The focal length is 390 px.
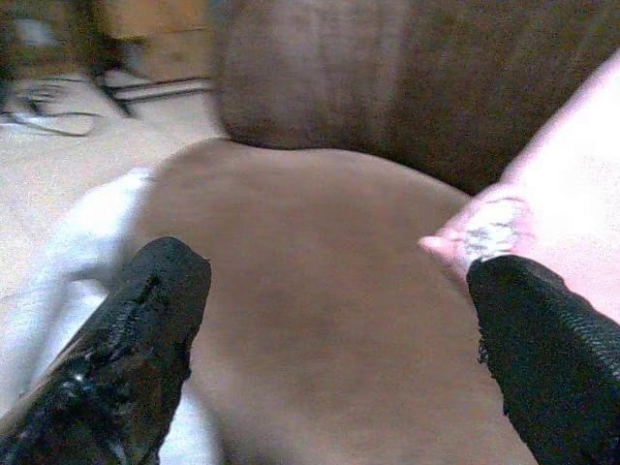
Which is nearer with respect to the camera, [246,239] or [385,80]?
[246,239]

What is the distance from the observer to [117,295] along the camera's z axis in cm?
7.2

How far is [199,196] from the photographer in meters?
0.527

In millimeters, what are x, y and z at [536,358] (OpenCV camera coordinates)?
(43, 24, 75)

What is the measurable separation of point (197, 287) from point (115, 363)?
0.105 ft

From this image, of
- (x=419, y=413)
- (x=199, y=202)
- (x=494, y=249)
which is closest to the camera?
(x=419, y=413)

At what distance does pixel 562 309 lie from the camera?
7.2cm

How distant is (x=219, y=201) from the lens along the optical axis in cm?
51.5

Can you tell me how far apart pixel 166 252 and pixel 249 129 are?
24.11 inches

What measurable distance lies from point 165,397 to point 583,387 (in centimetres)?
7.0

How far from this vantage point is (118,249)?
0.505 meters

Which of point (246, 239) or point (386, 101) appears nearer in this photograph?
point (246, 239)

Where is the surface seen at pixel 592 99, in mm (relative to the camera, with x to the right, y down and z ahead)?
(295, -137, 411)

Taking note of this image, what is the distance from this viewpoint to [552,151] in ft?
1.311

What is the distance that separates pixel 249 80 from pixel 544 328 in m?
0.627

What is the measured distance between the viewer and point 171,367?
0.071 metres

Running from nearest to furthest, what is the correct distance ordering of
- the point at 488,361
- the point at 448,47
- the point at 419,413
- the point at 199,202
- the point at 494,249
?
the point at 488,361 < the point at 419,413 < the point at 494,249 < the point at 199,202 < the point at 448,47

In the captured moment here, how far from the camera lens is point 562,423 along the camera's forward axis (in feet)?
0.219

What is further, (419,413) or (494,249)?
(494,249)

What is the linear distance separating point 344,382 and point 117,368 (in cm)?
30.9

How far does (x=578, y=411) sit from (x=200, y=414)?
34.6 centimetres

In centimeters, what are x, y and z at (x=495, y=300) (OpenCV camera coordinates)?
(4.4, 1.7, 9.3)

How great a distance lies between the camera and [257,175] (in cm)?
56.9
